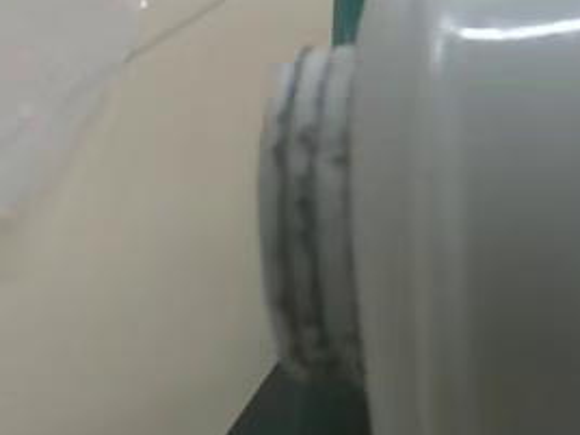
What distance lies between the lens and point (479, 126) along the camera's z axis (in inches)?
1.94

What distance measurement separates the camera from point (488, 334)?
1.99 inches

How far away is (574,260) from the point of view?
0.05 metres

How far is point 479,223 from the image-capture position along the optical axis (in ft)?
0.16

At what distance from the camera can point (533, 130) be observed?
0.159 ft

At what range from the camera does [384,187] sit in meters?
0.05

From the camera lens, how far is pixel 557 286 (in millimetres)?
49

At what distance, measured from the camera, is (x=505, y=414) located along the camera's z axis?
0.171 feet

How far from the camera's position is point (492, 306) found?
0.164 feet
